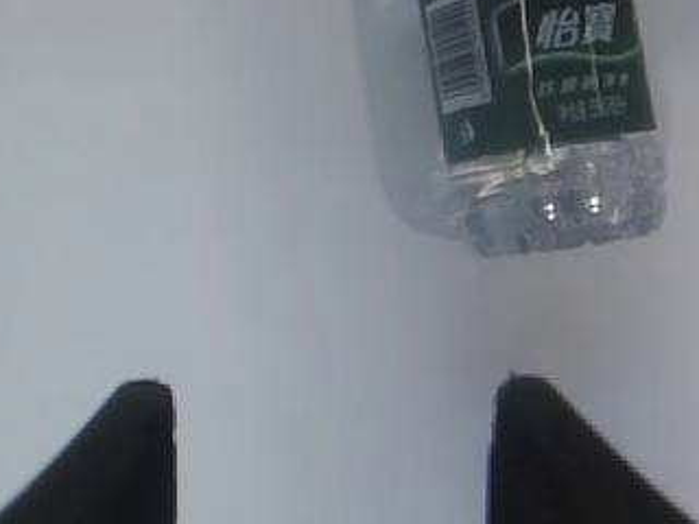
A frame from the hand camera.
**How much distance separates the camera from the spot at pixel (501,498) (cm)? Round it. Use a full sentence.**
The range from the camera to the spot at pixel (501,498) is 12 centimeters.

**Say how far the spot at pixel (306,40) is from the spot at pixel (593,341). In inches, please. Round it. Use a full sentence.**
A string stretched from the spot at pixel (306,40) to the spot at pixel (593,341) would measure 5 inches.

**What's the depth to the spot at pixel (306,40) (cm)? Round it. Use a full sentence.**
In this image, the depth of the spot at pixel (306,40) is roughly 33 centimeters.

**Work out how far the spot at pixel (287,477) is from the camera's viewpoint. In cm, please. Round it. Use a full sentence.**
The z-distance from the camera to the spot at pixel (287,477) is 34 centimeters.

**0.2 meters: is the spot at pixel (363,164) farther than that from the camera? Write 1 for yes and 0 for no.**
1

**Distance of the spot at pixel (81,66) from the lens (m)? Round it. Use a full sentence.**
From where the picture was taken, the spot at pixel (81,66) is about 0.33 meters away.

